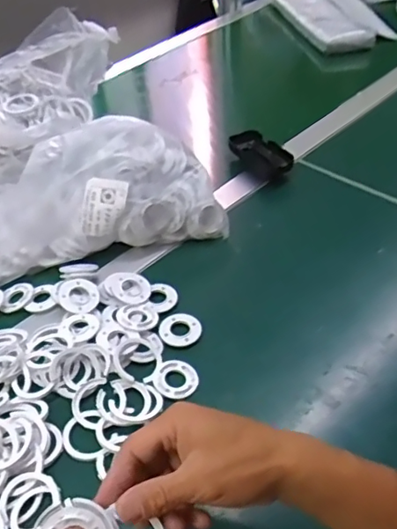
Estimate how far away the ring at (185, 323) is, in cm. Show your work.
Opposite edges: (158, 330), (202, 330)
Physical size ≈ 4.8 cm
Size in the image = 202 − 158 = 44 px
Focal length ≈ 530 px
Depth = focal length × physical size / size in the image = 530 × 4.8 / 44 = 57.8 cm
